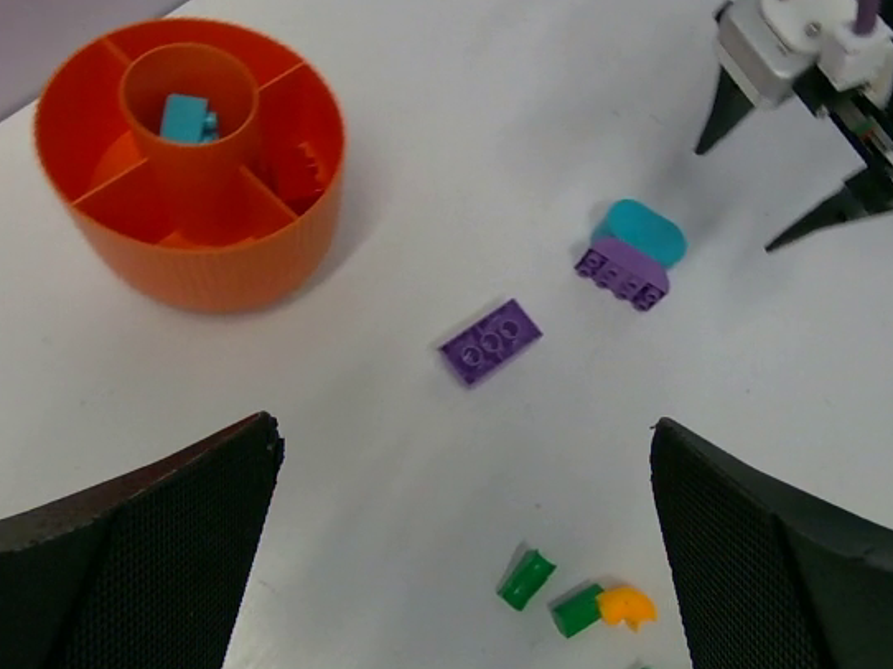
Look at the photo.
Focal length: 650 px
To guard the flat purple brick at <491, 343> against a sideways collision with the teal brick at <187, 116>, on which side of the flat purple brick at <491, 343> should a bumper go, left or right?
left

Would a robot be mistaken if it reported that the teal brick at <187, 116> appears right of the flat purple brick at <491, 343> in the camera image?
yes

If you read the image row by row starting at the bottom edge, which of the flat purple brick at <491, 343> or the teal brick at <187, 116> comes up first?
the flat purple brick

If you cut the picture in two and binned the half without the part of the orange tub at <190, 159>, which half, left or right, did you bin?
right

